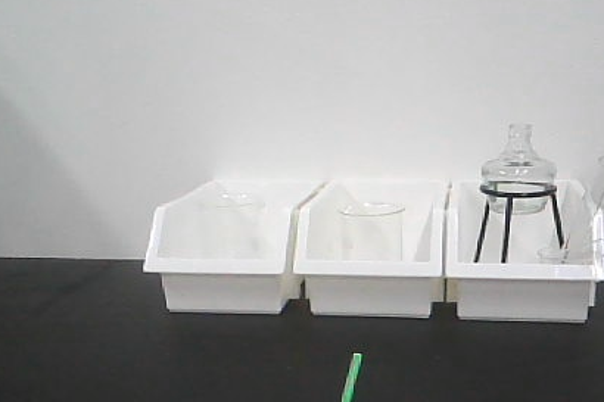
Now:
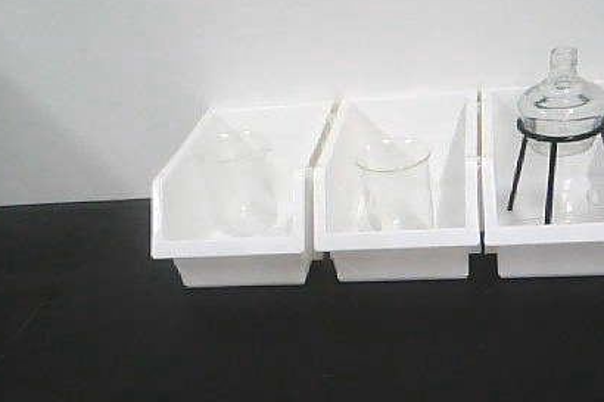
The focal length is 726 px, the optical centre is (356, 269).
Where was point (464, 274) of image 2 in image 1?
[426, 314]
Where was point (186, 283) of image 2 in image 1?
[169, 307]
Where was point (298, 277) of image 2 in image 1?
[274, 306]
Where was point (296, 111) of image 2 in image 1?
[291, 186]
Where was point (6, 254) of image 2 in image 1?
[4, 284]
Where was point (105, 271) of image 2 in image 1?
[94, 298]
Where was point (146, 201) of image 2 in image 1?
[142, 260]
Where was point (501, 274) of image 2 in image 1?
[460, 316]
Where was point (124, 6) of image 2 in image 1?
[156, 85]
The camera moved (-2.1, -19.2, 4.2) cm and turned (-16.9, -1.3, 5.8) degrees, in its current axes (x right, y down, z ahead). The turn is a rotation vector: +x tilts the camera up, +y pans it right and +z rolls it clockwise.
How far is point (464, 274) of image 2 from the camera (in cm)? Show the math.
Same point in image 1: (426, 314)
Lens distortion: small
With the camera's turn undone = (426, 314) rotated by (16.9, 1.3, -5.8) degrees = (438, 88)
Shift in y = 88 - 274 = -186 px
Pixels from centre = 88 - 269 = -181 px
Depth = (focal length × move down - pixels from centre × move ahead) / shift = (726 × (-19.2) - (-181) × 4.2) / (-186) = (-13939.2 - (-760.2)) / (-186) = -13179 / (-186) = 70.9 cm
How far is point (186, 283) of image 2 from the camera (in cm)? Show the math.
Same point in image 1: (169, 307)
Lens distortion: small
With the camera's turn undone = (169, 307) rotated by (16.9, 1.3, -5.8) degrees = (176, 109)
Shift in y = 109 - 283 = -174 px
Pixels from centre = 109 - 269 = -160 px
Depth = (focal length × move down - pixels from centre × move ahead) / shift = (726 × (-19.2) - (-160) × 4.2) / (-174) = (-13939.2 - (-672)) / (-174) = -13267.2 / (-174) = 76.2 cm
